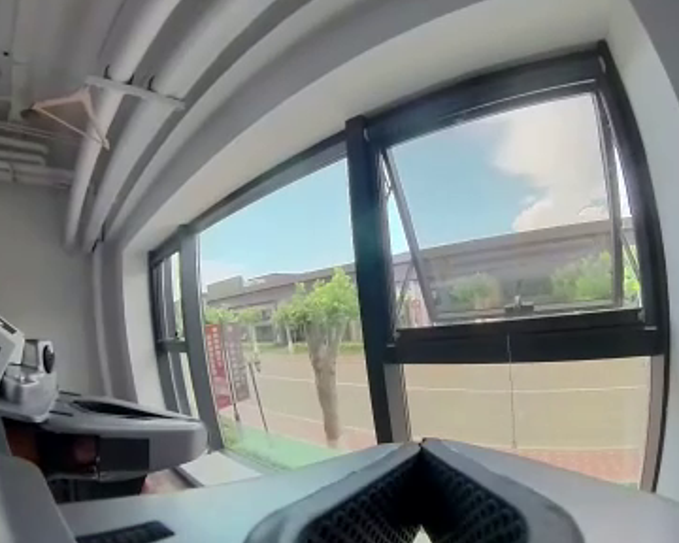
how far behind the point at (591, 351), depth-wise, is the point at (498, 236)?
14.5 inches
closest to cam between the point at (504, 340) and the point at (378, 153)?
The point at (504, 340)
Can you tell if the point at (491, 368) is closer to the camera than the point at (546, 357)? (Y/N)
N
